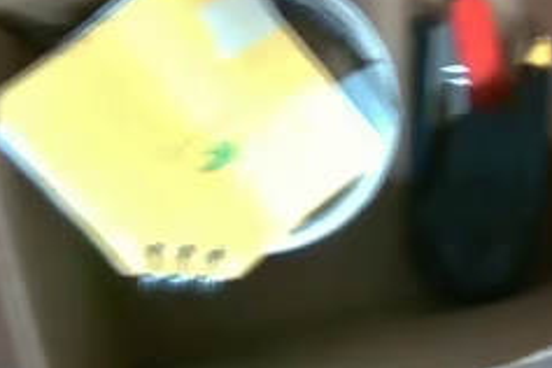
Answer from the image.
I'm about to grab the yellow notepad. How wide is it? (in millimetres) 79 millimeters
